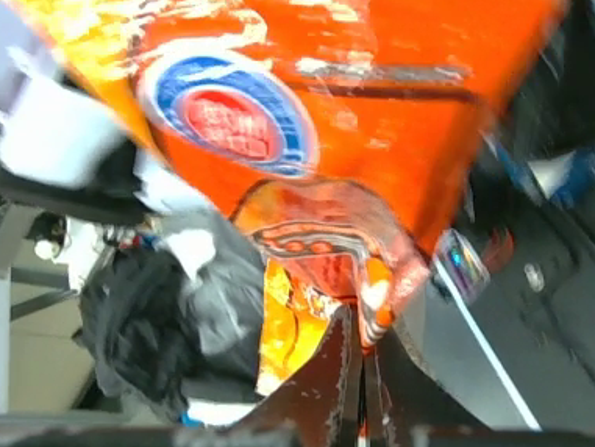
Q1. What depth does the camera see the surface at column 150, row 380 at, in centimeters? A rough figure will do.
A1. Relative to the camera, the surface at column 150, row 380 sits at a depth of 74 cm.

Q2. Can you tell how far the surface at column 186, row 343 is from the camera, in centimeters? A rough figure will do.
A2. From the lens, the surface at column 186, row 343 is about 77 cm away.

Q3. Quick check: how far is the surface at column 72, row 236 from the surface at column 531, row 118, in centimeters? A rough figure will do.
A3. The actual distance between the surface at column 72, row 236 and the surface at column 531, row 118 is close to 119 cm.

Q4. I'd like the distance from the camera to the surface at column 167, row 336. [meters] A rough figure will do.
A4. Seen from the camera, the surface at column 167, row 336 lies at a depth of 0.76 m.

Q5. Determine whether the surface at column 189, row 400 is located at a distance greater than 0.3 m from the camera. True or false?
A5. true

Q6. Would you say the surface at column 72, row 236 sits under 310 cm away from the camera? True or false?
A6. true

